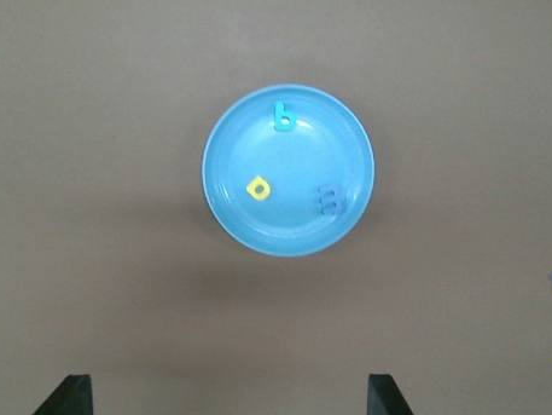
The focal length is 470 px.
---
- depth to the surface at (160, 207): 563 mm
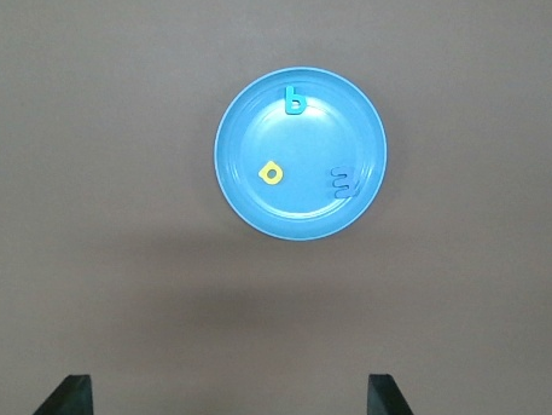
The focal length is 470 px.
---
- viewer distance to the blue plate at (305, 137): 549 mm
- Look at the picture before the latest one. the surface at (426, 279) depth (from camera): 595 mm
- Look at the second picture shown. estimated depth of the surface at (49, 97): 538 mm
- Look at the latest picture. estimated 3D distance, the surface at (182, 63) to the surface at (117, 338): 350 mm
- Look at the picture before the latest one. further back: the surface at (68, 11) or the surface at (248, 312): the surface at (248, 312)
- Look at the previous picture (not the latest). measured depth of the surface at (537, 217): 585 mm
